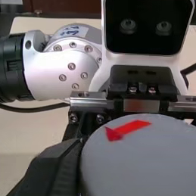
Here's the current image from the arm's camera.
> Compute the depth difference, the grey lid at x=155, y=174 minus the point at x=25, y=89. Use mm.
Approximately -165mm
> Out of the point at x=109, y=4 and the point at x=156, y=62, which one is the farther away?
The point at x=156, y=62
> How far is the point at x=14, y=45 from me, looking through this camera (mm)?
Approximately 247mm
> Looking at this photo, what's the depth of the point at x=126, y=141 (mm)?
Approximately 98mm
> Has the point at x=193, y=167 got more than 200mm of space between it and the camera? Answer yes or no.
No
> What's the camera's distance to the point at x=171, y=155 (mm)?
Approximately 93mm
